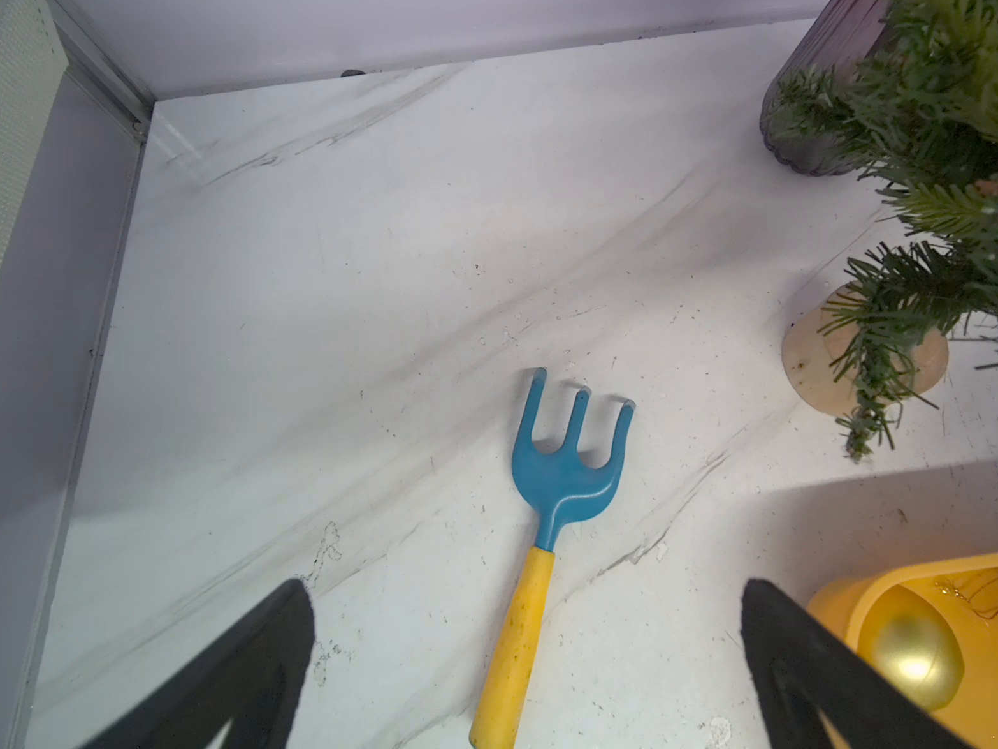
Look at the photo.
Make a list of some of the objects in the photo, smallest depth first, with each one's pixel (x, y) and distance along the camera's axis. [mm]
gold ball ornament: [904, 637]; 222 mm
blue yellow garden fork: [558, 485]; 275 mm

